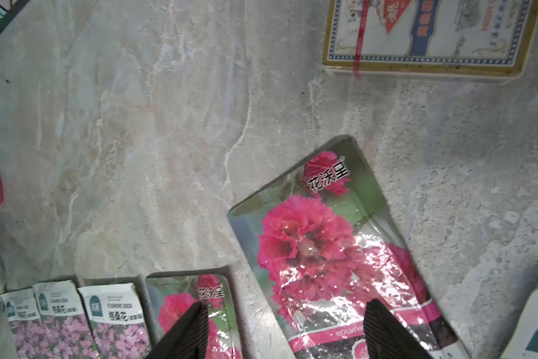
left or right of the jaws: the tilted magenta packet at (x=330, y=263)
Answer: Right
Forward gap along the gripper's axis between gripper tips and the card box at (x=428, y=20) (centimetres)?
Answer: 7.3 centimetres
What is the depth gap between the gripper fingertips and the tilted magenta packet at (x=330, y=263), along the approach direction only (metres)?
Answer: 0.061 metres
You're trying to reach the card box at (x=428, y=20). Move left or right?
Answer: Right
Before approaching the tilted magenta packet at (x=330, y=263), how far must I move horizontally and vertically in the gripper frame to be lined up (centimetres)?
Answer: Right: 3.5 centimetres; down: 3.4 centimetres
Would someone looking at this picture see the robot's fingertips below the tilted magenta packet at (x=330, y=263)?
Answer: Yes
